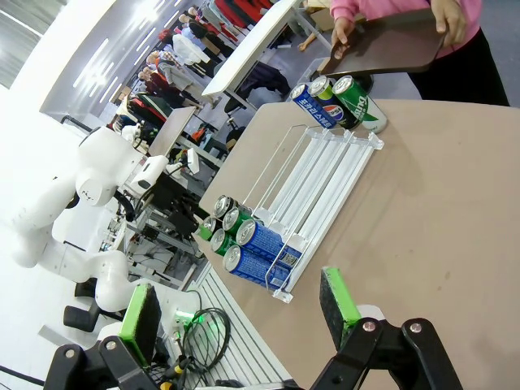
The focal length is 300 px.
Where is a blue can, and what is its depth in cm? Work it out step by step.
Location: (314, 110)
Edge pixels: (294, 87), (334, 127)
Size in pixels = √((334 - 294)² + (127 - 87)²) = 57 px
Actual size ≈ 14.1 cm
Distance = focal length · actual size / size in pixels = 300 · 14.1 / 57 = 74.2 cm
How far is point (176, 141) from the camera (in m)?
2.582
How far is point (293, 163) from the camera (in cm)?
78.6
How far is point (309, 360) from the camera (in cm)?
45.6
